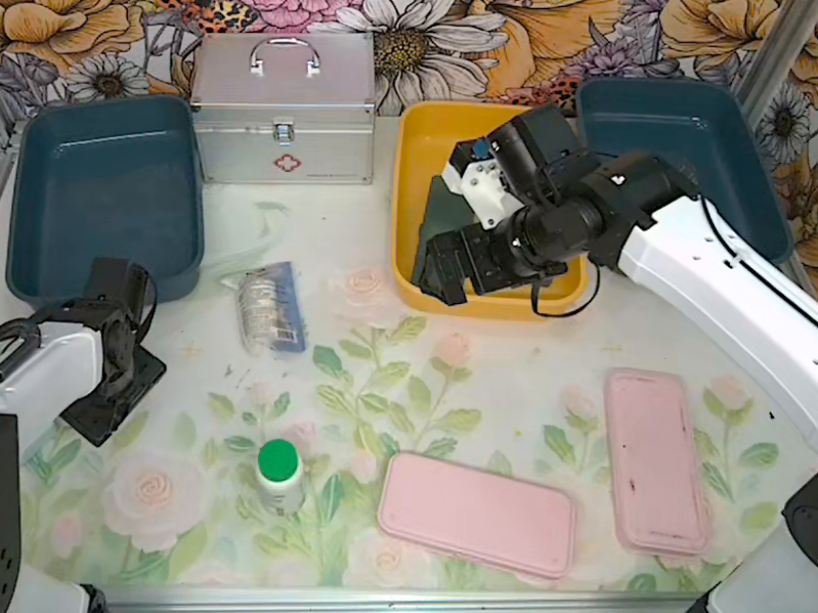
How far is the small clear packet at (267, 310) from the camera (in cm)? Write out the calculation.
Edge pixels: (254, 266), (280, 353)
Real span ≈ 12.1 cm
Apparent span = √((280 - 254)² + (353 - 266)²) = 91 px
Focal length ≈ 780 px
Depth = focal length × real span / apparent span = 780 × 12.1 / 91 = 103.7 cm
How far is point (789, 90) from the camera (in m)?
1.16
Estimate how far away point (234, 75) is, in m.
1.09
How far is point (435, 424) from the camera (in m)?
0.92
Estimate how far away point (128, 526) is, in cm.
84.8
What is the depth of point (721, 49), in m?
1.18
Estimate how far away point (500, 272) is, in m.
0.72
